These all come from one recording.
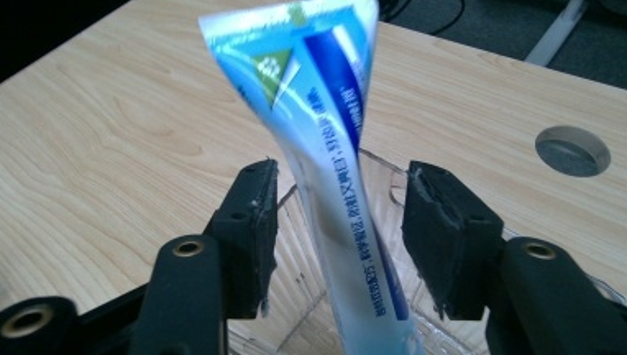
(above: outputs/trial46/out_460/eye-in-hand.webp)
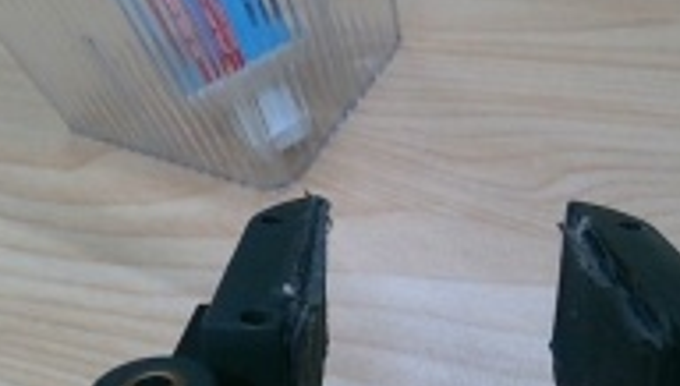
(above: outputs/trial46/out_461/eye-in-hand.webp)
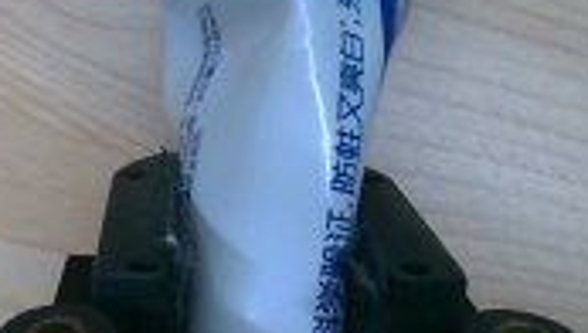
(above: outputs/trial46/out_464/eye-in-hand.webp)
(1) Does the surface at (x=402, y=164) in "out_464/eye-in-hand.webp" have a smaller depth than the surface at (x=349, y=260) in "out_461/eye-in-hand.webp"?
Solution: Yes.
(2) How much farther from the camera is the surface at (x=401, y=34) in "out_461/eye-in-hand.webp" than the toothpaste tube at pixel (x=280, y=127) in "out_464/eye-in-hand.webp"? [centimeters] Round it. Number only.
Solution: 19
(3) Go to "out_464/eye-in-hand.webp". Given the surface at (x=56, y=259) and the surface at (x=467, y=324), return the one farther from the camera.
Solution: surface at (x=56, y=259)
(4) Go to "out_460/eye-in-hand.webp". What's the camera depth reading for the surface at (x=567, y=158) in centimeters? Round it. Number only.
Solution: 27
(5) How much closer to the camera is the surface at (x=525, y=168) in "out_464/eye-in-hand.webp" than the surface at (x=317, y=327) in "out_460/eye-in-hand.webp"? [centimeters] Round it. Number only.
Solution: 8
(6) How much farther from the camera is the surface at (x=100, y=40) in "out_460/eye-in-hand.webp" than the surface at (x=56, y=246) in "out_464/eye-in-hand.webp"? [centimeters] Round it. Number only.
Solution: 31
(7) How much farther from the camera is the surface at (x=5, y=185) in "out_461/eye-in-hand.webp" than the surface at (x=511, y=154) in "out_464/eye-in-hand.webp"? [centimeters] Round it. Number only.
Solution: 13
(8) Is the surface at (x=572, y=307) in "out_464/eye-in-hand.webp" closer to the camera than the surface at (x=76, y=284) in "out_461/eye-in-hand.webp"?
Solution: Yes.
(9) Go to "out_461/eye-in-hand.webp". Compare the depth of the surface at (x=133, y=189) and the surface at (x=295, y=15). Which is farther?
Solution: surface at (x=133, y=189)
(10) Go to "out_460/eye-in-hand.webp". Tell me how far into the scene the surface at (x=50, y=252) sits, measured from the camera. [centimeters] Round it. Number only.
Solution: 27
